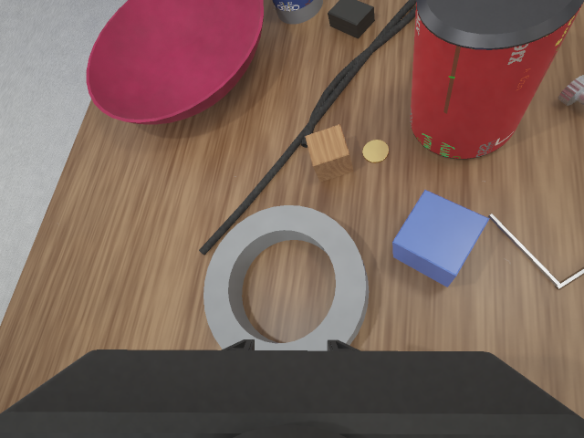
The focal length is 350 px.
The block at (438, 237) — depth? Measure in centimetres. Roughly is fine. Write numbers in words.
twenty centimetres
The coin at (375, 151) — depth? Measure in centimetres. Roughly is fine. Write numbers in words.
twenty-seven centimetres
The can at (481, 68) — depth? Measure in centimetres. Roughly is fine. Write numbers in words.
seventeen centimetres
